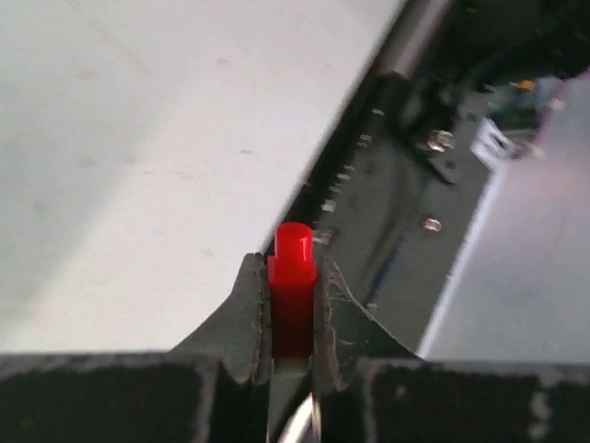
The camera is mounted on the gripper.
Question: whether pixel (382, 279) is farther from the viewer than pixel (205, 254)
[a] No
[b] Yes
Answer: b

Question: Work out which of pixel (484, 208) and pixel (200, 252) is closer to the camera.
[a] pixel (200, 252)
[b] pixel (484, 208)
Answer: a

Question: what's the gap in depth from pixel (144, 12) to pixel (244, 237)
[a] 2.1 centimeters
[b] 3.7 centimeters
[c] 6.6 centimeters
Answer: b

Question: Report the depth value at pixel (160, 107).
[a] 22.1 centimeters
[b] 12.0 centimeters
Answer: a

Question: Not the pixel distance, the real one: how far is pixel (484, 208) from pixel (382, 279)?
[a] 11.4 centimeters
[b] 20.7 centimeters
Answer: a

